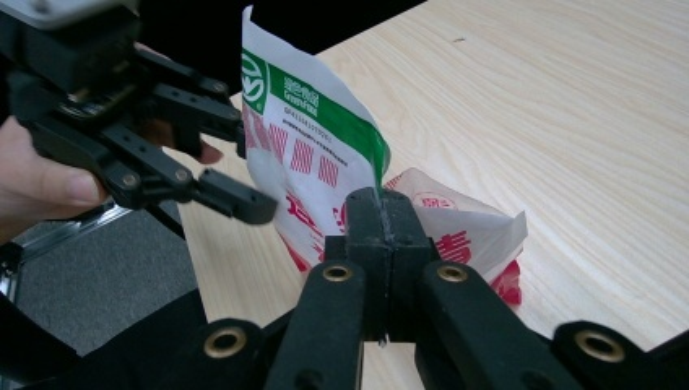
> From pixel (x=98, y=83), how far is pixel (x=242, y=226) in centimeters? Round it.
18 centimetres.
> From the camera, how far is pixel (x=615, y=299) in centimeters? Round it.
23 centimetres.
> Based on this photo, what's the distance between pixel (x=615, y=299) and pixel (x=655, y=121) in centimeters? Round it.
18 centimetres.
> Determine whether pixel (x=566, y=301) is positioned at a distance of less than 10 centimetres from the camera.
No.
